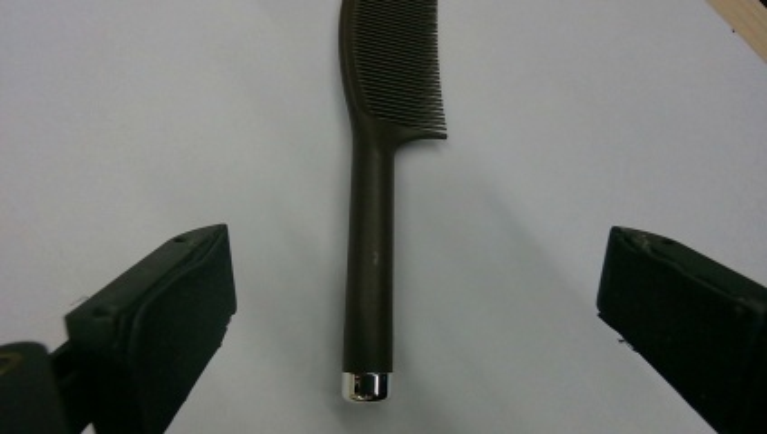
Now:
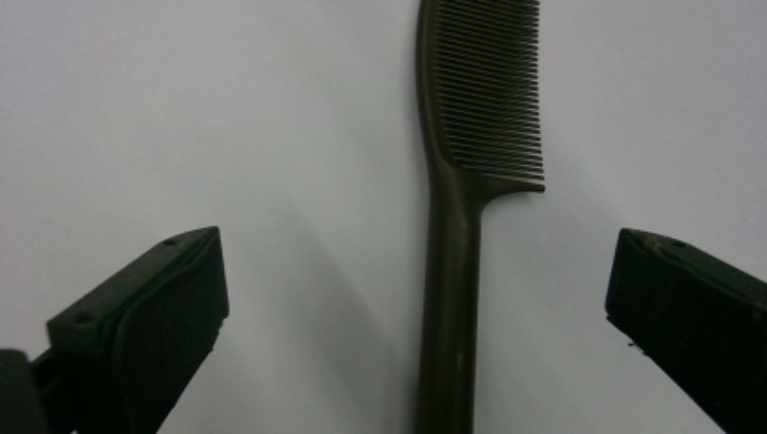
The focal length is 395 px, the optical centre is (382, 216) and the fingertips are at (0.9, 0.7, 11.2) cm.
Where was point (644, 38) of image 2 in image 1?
[522, 31]
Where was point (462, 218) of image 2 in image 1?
[375, 150]
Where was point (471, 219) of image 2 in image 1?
[383, 153]
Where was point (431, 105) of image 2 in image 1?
[351, 75]
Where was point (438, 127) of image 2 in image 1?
[357, 89]
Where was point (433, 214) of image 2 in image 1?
[354, 153]
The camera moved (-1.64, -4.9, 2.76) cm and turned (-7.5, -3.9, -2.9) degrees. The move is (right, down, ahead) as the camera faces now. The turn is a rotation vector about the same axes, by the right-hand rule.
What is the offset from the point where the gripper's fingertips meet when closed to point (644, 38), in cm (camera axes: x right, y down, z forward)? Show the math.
Match in image 1: (522, 31)
Lens distortion: small
With the camera's turn undone = (522, 31) rotated by (7.5, 3.9, 2.9) degrees = (577, -34)
Parallax in y = -34 − 38 = -72 px
Pixels from centre = -34 − 216 = -250 px
Depth = (focal length × move down − pixels from centre × move ahead) / parallax = (395 × (-4.9) − (-250) × 2.76) / (-72) = (-1935.5 − (-690)) / (-72) = -1245.5 / (-72) = 17.3 cm
Right of the camera ≈ 11.6 cm
Down from the camera ≈ -7.9 cm
Offset = (right, down, depth) − fingertips = (11.6, -7.9, 17.3) − (0.9, 0.7, 11.2) = (10.7, -8.6, 6.1) cm
Would closing now pinch that exact spot? no
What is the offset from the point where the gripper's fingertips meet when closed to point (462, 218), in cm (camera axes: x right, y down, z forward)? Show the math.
Match in image 1: (375, 150)
Lens distortion: small
With the camera's turn undone = (375, 150) rotated by (7.5, 3.9, 2.9) degrees = (407, 96)
Parallax in y = 96 − 218 = -122 px
Pixels from centre = 96 − 216 = -120 px
Depth = (focal length × move down − pixels from centre × move ahead) / parallax = (395 × (-4.9) − (-120) × 2.76) / (-122) = (-1935.5 − (-331.2)) / (-122) = -1604.3 / (-122) = 13.2 cm
Right of the camera = (x − centre x) × depth / focal length = (462 − 382) × 13.2 / 395 = 2.7 cm
Down from the camera = (y − centre y) × depth / focal length = (218 − 216) × 13.2 / 395 = 0.1 cm
Offset = (right, down, depth) − fingertips = (2.7, 0.1, 13.2) − (0.9, 0.7, 11.2) = (1.8, -0.6, 2.0) cm
Would closing now pinch that exact spot? no
